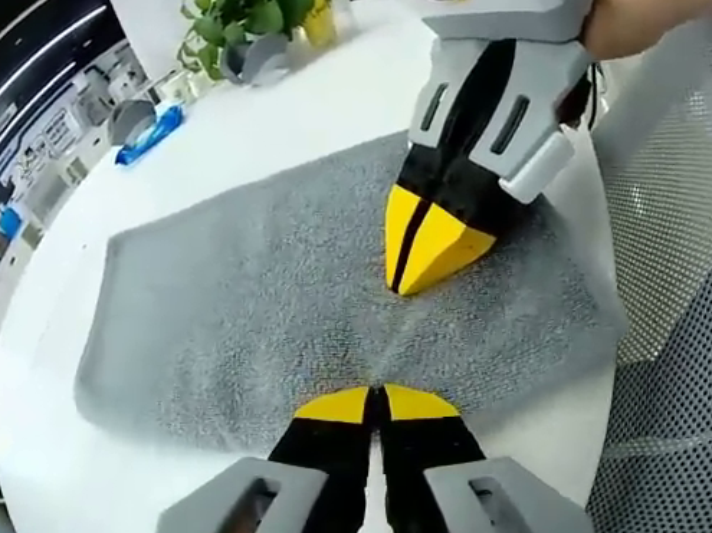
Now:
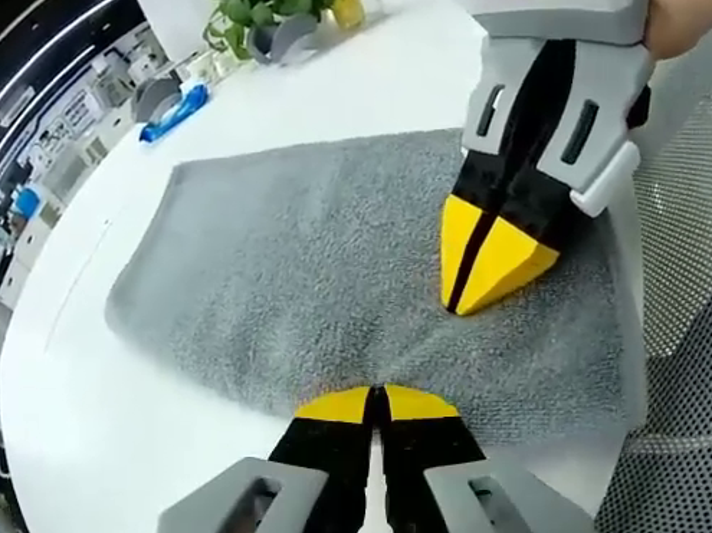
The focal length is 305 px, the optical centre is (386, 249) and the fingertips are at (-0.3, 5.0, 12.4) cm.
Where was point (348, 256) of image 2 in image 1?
[303, 278]
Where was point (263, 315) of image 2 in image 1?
[237, 356]
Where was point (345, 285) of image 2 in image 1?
[308, 304]
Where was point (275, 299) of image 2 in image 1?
[244, 337]
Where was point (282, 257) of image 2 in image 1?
[240, 297]
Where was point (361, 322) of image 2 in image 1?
[335, 332]
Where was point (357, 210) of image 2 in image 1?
[298, 235]
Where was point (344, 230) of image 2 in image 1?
[291, 256]
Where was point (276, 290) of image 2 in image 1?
[243, 329]
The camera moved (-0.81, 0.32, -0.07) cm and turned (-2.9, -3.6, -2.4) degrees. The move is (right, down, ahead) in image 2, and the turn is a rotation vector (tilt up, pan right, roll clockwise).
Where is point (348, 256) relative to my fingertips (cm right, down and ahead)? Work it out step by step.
In image 1: (303, 278)
Lens distortion: too large to triangulate
Depth by eye ≈ 15.8 cm
Right of the camera = (x − centre x) × depth / focal length = (348 − 386) × 15.8 / 305 = -2.0 cm
Down from the camera = (y − centre y) × depth / focal length = (256 − 249) × 15.8 / 305 = 0.4 cm
From the fingertips = (right, down, depth) − fingertips = (-2.0, 0.4, 15.8) − (-0.3, 5.0, 12.4) = (-1.7, -4.6, 3.4) cm
Between the fingers? no
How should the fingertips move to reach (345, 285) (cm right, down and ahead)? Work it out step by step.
In image 1: (308, 304)
Lens distortion: too large to triangulate
Depth by eye ≈ 14.8 cm
Right of the camera = (x − centre x) × depth / focal length = (345 − 386) × 14.8 / 305 = -2.0 cm
Down from the camera = (y − centre y) × depth / focal length = (285 − 249) × 14.8 / 305 = 1.7 cm
From the fingertips = (right, down, depth) − fingertips = (-2.0, 1.7, 14.8) − (-0.3, 5.0, 12.4) = (-1.7, -3.3, 2.4) cm
Between the fingers? no
